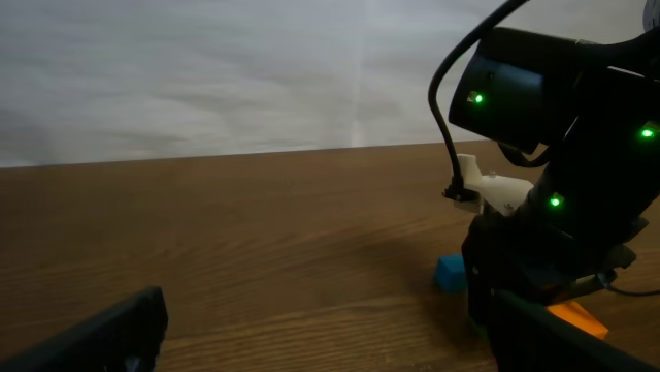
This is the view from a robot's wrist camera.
Q1. camera to the surface at x=349, y=44 distance pls
Give it in centimeters. No need to be exact. Just the number.
A1. 59

Q2. Pick the nearer of the surface at x=57, y=29 and the surface at x=658, y=130.
A2. surface at x=658, y=130

Q3. Is it the surface at x=144, y=252 or the surface at x=278, y=202 that's farther from the camera?
A3. surface at x=278, y=202

Q4. Is the surface at x=301, y=236 further back in the scene than the surface at x=378, y=283? True or false?
A4. true

